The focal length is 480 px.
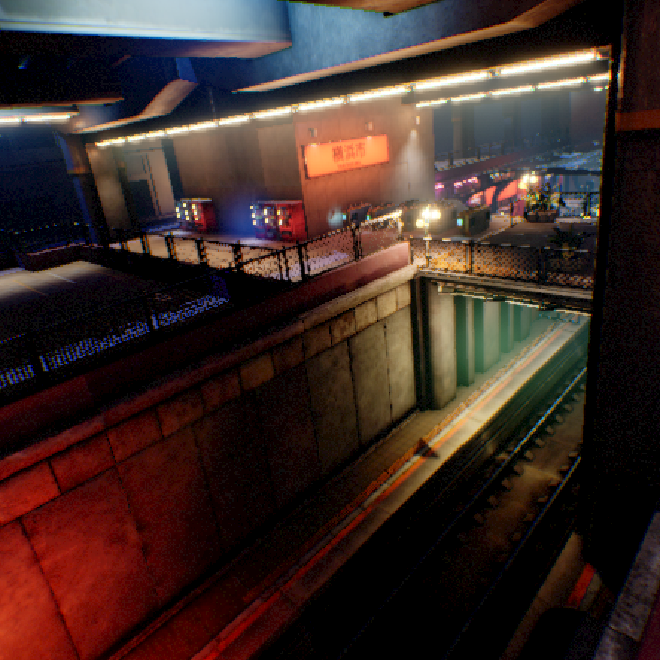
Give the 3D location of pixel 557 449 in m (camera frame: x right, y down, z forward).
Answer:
(8.99, 4.65, 19.06)

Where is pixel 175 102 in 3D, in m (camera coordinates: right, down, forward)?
(-6.54, -9.66, 19.65)

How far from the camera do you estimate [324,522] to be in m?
15.4

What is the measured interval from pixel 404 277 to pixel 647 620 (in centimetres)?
1404

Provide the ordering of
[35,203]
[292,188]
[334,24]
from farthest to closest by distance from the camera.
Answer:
[35,203] → [292,188] → [334,24]

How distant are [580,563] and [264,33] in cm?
1639

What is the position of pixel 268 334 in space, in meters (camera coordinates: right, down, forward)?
(-1.73, 0.10, 13.59)

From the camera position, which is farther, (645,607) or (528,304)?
(528,304)

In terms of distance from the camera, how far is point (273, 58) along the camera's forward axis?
13558 mm

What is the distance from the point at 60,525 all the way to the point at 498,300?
14.6 meters

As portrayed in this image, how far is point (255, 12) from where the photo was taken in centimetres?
1192

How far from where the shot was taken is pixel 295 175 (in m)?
24.1

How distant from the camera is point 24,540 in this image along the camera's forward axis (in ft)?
33.5

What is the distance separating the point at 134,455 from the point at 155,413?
1.06m

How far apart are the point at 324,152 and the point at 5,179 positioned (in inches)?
1060

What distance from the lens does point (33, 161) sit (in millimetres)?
36238

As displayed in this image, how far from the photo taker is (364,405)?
17.8m

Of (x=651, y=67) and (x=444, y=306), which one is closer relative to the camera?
(x=651, y=67)

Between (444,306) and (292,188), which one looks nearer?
(444,306)

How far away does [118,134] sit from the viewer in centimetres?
2514

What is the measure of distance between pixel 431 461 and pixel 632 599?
12171mm

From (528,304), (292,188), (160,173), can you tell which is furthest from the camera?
(160,173)

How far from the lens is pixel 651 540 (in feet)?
19.8
